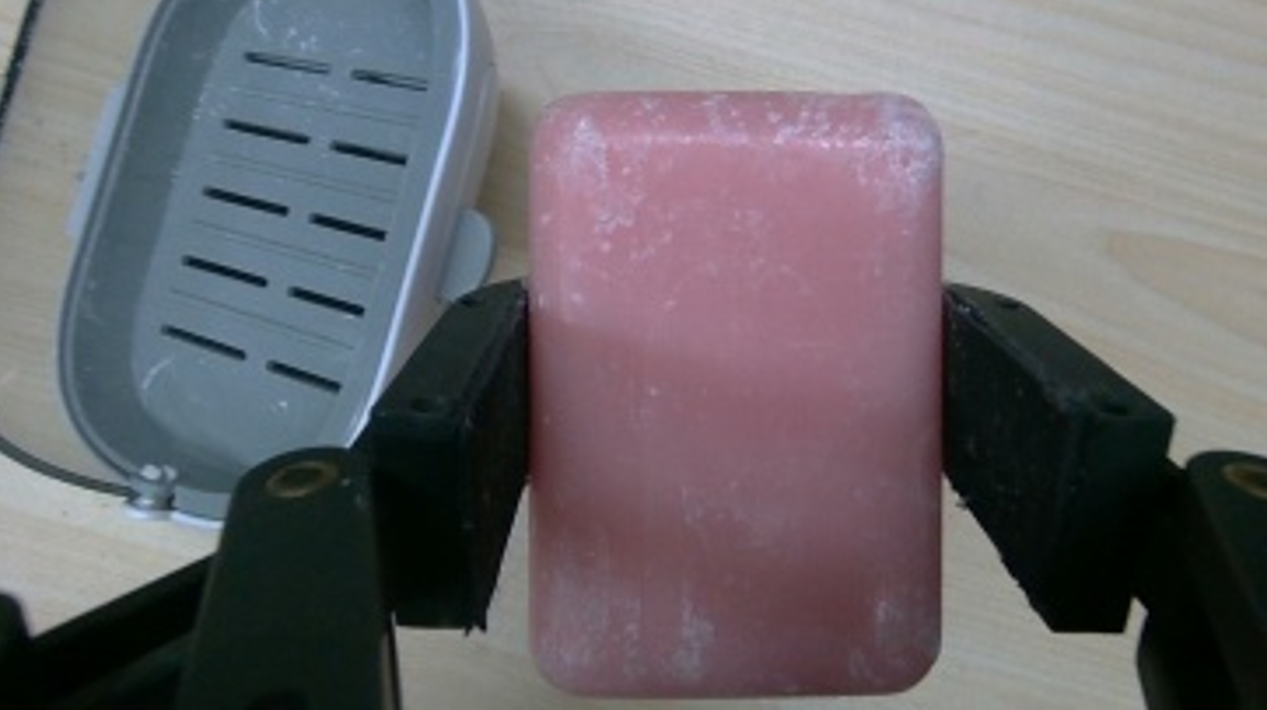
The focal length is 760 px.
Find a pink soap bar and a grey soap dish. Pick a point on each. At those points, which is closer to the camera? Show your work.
Pink soap bar: at (740, 218), depth ≈ 8.0 cm
Grey soap dish: at (274, 236), depth ≈ 16.8 cm
Comparison: 8.0 < 16.8
Closer to the camera: pink soap bar
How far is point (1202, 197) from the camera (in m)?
0.201
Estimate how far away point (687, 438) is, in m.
0.080
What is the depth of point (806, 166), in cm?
8.0
